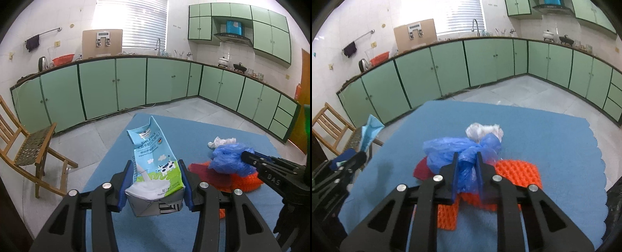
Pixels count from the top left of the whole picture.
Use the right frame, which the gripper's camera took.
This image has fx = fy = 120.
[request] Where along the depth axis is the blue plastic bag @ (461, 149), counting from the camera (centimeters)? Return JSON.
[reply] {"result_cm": 13.0}
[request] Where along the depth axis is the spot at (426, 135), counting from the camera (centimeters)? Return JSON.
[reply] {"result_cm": 28.0}
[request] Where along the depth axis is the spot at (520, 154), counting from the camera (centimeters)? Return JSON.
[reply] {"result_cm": 20.1}
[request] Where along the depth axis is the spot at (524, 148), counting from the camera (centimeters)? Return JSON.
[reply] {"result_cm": 20.8}
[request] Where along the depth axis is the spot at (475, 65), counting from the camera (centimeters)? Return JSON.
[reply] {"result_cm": 146.5}
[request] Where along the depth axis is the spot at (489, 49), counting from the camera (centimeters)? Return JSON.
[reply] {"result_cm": 139.5}
